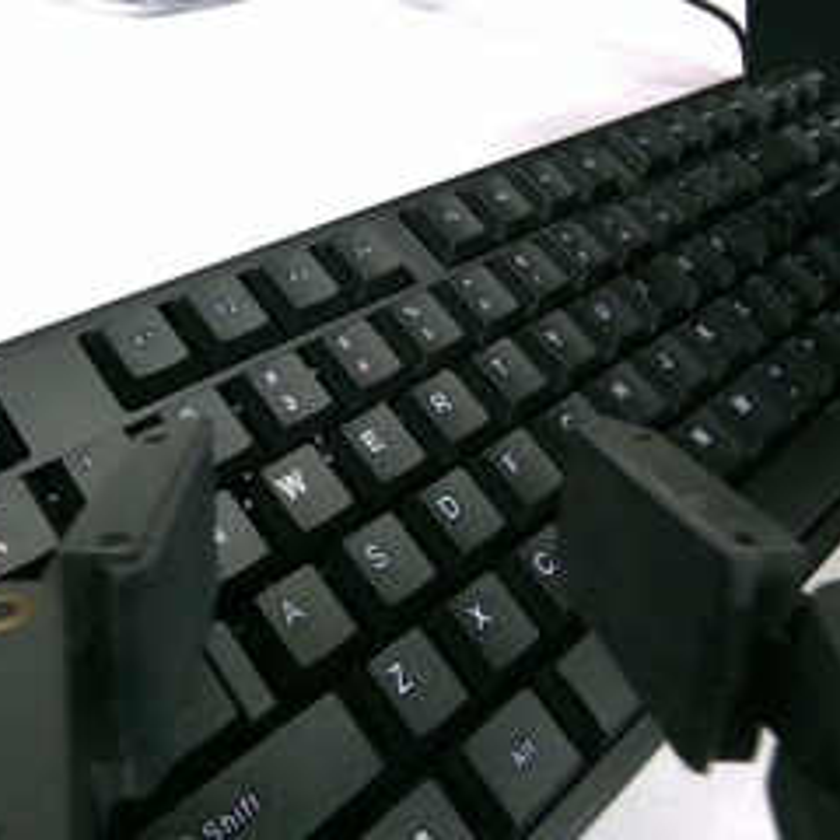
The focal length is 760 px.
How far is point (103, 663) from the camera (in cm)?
6.9
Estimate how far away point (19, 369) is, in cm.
13.9
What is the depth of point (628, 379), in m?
0.175
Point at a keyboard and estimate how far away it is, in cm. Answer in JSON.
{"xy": [677, 274], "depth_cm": 20.1}
